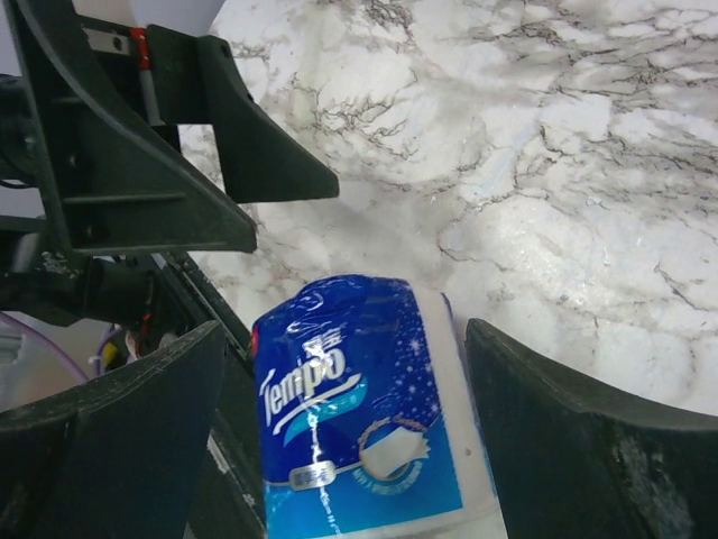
Operator: If the marble located at (x=519, y=148) is dragged toward the roll located at (x=373, y=448), which side of the marble located at (x=519, y=148) leads, right or left?
Robot: left
Operator: If a detector's box for the roll located at (x=373, y=448) landed squarely on the marble located at (x=519, y=148), is the box displaced to the left or right of where it belongs?
Robot: right
